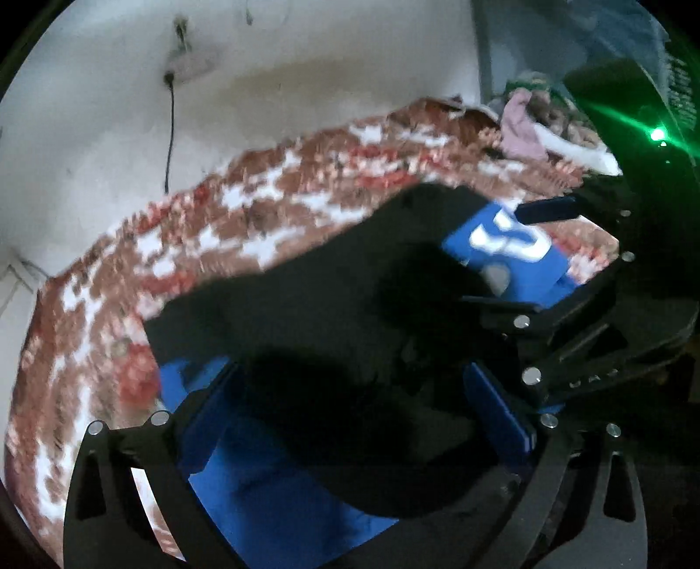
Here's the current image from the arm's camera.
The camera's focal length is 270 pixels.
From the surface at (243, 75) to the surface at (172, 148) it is 32 centimetres.
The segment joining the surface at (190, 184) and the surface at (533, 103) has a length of 136 centimetres.
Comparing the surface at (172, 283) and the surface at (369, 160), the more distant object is the surface at (369, 160).
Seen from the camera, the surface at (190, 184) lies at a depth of 70 centimetres.
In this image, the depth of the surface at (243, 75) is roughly 58 centimetres.
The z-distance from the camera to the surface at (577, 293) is 8 centimetres.
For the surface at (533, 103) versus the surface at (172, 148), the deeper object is the surface at (533, 103).
